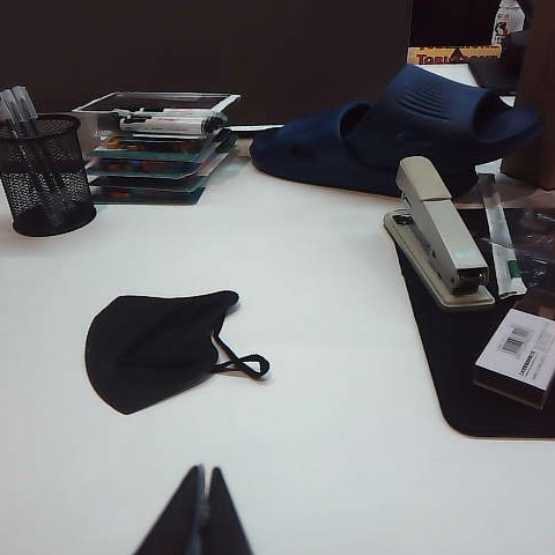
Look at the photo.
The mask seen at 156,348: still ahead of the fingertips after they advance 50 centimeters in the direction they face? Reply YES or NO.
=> NO
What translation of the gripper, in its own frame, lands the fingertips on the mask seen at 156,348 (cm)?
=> It's 6.2 centimeters left, 14.8 centimeters down and 21.6 centimeters forward.
